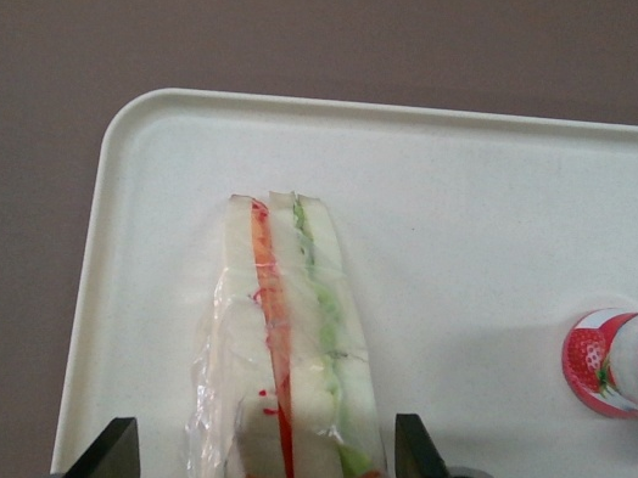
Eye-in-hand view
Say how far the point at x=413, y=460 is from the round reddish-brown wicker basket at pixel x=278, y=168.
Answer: no round reddish-brown wicker basket in view
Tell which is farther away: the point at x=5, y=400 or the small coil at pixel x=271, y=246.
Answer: no small coil visible
How far apart are the point at x=308, y=223 and the point at x=351, y=461 in real space, point to point?
Answer: 10.5 centimeters
Camera distance of the sandwich at pixel x=285, y=367?
Answer: 13.7 centimeters
